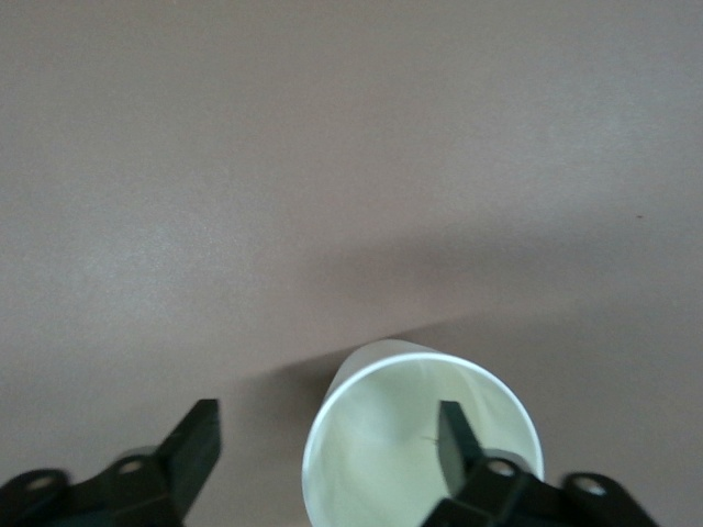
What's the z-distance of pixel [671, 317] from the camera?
around 0.224 m
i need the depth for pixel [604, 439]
around 0.223 m
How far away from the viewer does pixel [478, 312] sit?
around 0.218 m
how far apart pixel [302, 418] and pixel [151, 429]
around 0.075 m
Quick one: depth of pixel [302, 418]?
around 0.214 m
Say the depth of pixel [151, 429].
around 0.210 m
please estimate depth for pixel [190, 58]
around 0.209 m
